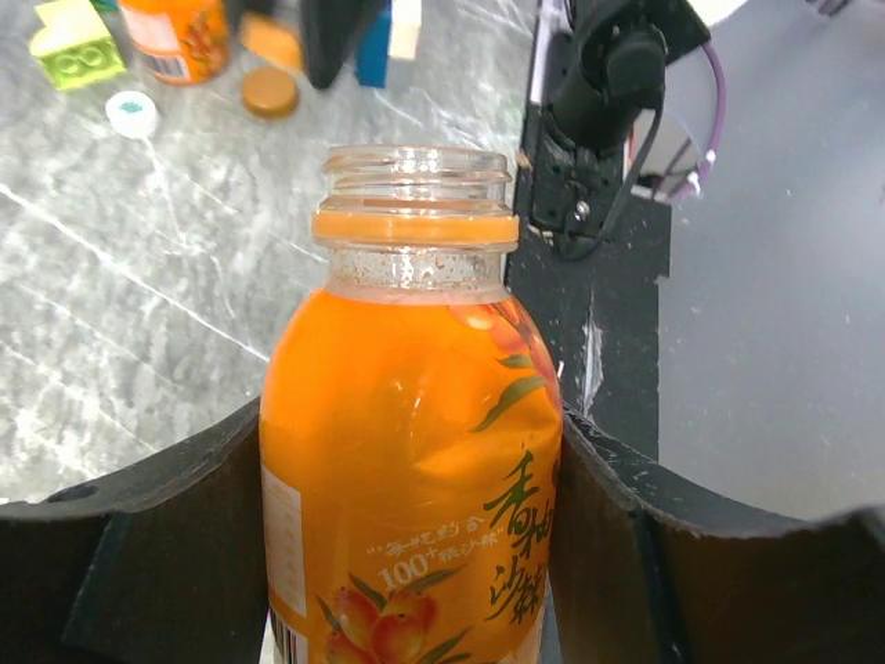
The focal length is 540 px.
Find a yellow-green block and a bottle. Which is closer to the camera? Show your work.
Yellow-green block: pixel (75, 49), depth ≈ 35.8 cm
Bottle: pixel (410, 435), depth ≈ 8.7 cm
Comparison: 8.7 < 35.8
Answer: bottle
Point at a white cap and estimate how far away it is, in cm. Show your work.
Location: (133, 116)
Edges: (107, 115), (158, 115)
Apparent size = 158 - 107 = 51 px
True size ≈ 3.3 cm
Depth = focal length × true size / apparent size = 540 × 3.3 / 51 = 34.9 cm
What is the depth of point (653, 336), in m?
0.39
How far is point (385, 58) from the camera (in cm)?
39.4
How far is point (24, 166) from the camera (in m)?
0.35
